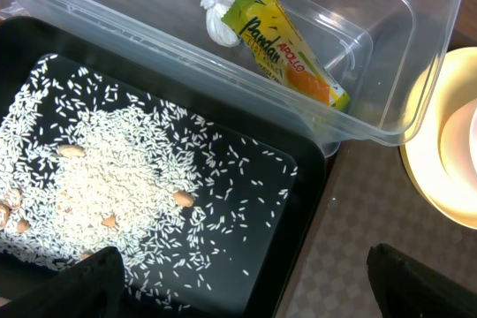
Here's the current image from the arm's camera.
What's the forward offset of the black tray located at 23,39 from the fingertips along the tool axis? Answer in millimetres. 168
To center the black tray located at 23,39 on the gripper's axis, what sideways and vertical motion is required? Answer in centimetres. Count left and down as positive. (17.1, -5.9)
